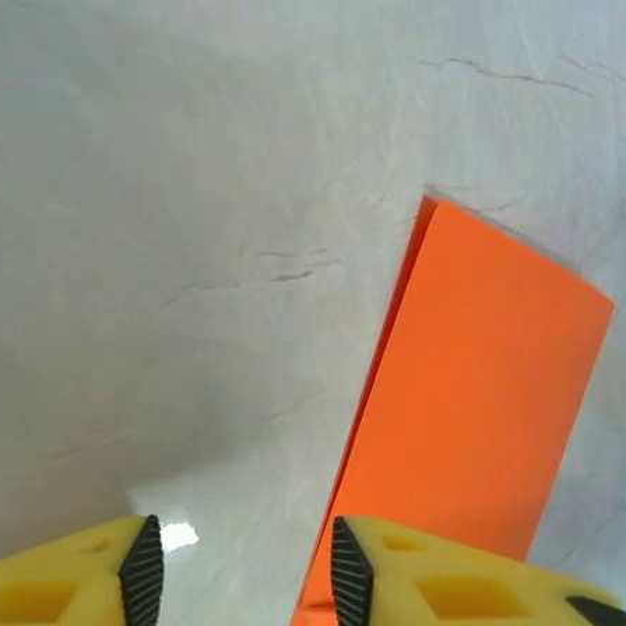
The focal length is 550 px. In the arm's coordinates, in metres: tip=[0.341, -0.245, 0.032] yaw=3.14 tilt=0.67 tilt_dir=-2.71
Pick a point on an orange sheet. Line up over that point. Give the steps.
Orange sheet: pixel (492, 334)
Spot straight below the gripper: (200, 510)
Error right in the picture ≈ 0.090 m
Error up in the picture ≈ 0.024 m
Picture right, in the arm's axes = (cos(yaw), sin(yaw)) = (cos(3.14), sin(3.14)) = (-1.000, 0.002)
Picture up, in the arm's axes = (-sin(yaw), cos(yaw)) = (-0.002, -1.000)
Move = error right × picture right + error up × picture up = 0.090 × (-1.000, 0.002) + 0.024 × (-0.002, -1.000) = (-0.090, -0.024) m
Target = tip + move = (0.341, -0.245) + (-0.090, -0.024) = (0.251, -0.269) m
Distance to move = √((-0.090)² + (-0.024)²) = 0.093 m
Lined up before the move (within 0.02 m)? 0.093 ≥ 0.02, so no
